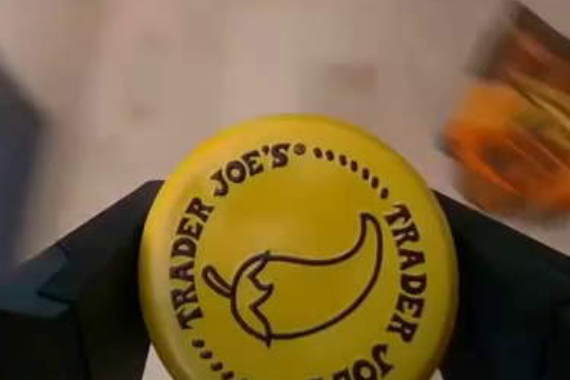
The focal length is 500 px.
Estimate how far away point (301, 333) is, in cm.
6.9
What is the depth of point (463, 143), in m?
0.257
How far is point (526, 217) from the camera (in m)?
0.262
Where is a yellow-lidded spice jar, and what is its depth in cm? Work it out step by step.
Pixel: (300, 257)
Edge pixels: (140, 255), (455, 255)
Span in the image = 455 - 140 = 315 px
Actual span ≈ 4.7 cm
Depth = focal length × actual span / span in the image = 500 × 4.7 / 315 = 7.5 cm
